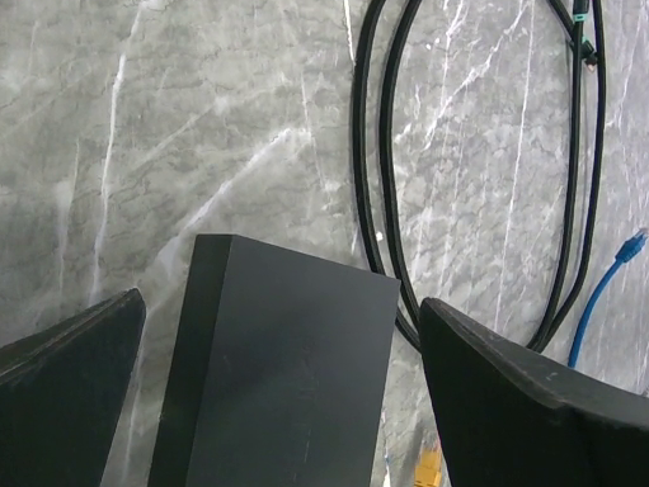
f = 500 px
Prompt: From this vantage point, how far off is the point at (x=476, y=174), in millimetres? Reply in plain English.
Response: Depth: 337 mm.

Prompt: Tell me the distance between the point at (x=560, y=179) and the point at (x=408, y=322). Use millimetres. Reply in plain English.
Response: Somewhere around 241 mm.

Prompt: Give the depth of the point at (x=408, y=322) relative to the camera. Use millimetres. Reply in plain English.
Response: 277 mm, roughly.

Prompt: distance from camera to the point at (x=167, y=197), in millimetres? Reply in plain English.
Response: Close to 183 mm.

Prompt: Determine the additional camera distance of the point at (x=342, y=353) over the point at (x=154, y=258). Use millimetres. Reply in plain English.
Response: Looks like 34 mm.

